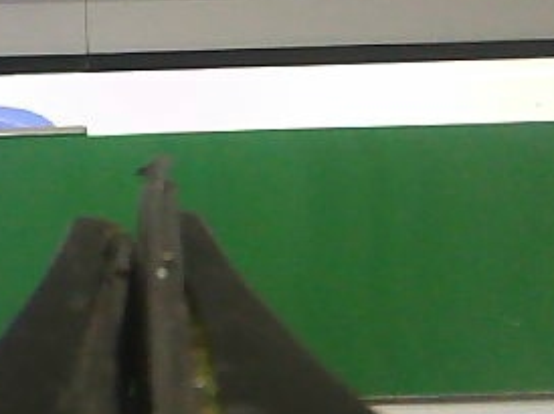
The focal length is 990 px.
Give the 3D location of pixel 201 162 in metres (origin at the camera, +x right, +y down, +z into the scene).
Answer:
(-0.031, -0.018, 0.419)

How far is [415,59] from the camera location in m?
0.634

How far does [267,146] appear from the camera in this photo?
43.2 centimetres

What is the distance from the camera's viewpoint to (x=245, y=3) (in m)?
0.590

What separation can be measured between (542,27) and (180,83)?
0.227 meters

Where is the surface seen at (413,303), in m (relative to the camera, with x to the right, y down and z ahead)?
(0.046, 0.032, 0.362)

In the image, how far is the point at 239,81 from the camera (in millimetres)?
604

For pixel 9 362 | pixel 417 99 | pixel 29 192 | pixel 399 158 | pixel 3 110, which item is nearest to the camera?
pixel 9 362

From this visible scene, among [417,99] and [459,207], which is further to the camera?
[417,99]

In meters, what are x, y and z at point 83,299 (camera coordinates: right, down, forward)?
(-0.019, 0.009, 0.097)

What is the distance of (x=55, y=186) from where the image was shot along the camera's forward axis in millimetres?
400

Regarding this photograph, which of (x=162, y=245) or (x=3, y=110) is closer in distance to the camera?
(x=162, y=245)

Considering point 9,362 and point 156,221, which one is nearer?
point 9,362

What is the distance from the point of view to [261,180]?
1.353ft

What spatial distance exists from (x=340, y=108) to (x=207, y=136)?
0.169 meters

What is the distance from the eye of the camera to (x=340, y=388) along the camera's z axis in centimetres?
8.4

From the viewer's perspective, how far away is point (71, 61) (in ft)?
1.966

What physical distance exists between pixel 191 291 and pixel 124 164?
0.321m

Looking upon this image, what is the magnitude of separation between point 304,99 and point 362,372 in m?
0.284

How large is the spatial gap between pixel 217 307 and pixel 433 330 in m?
0.266

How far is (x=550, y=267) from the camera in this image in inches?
15.09

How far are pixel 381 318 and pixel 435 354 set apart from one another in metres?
0.022

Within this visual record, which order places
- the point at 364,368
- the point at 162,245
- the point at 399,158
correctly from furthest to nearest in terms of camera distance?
the point at 399,158 → the point at 364,368 → the point at 162,245
